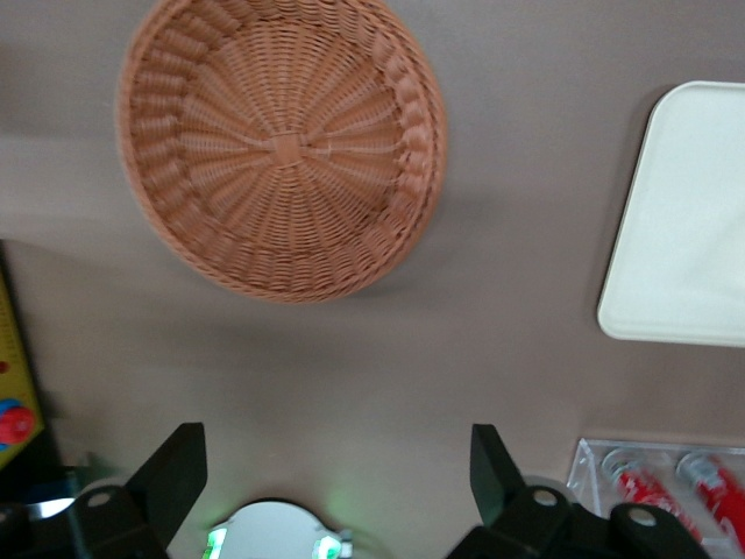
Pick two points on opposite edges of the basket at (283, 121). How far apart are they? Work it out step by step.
Actual span ≈ 28.9 cm
Edge pixels: (121, 151), (445, 151)
Apparent span = 445 − 121 = 324 px
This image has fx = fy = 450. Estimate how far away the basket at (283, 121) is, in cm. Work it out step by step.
Depth = focal length × actual span / apparent span = 450 × 28.9 / 324 = 40.1 cm
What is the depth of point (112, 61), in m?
0.42
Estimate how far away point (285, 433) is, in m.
0.59
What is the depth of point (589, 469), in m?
0.57
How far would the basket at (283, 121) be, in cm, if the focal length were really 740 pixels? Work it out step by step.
Depth = focal length × actual span / apparent span = 740 × 28.9 / 324 = 66.0 cm
